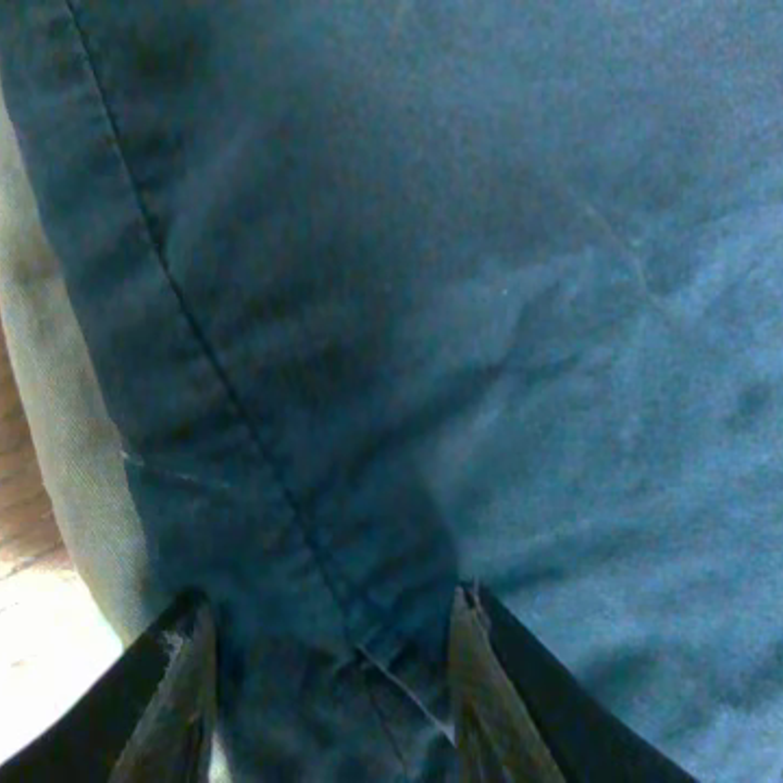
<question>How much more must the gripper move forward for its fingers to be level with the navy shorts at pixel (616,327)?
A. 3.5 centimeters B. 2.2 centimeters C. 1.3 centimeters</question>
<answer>A.</answer>
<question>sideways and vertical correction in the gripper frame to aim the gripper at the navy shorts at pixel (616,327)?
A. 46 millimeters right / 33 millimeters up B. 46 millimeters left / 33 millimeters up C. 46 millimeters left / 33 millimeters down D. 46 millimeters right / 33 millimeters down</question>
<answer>A.</answer>
